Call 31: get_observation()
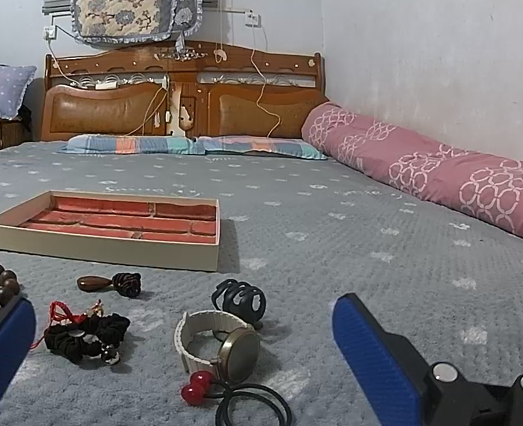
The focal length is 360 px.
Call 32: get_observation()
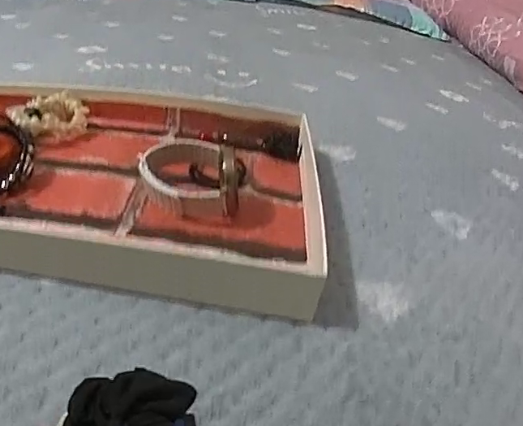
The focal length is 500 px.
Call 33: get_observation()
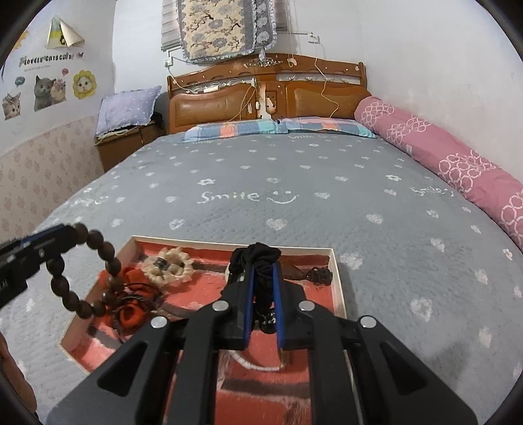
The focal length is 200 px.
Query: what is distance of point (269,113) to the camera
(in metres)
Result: 1.47
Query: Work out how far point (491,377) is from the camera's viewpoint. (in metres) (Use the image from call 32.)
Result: 0.26
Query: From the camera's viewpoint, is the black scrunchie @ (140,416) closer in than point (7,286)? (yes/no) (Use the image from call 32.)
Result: yes
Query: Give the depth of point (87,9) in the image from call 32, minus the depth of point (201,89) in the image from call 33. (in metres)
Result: -0.39
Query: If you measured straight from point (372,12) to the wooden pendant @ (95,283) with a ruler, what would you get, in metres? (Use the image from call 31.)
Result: 1.78
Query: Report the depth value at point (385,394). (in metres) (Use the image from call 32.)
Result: 0.24
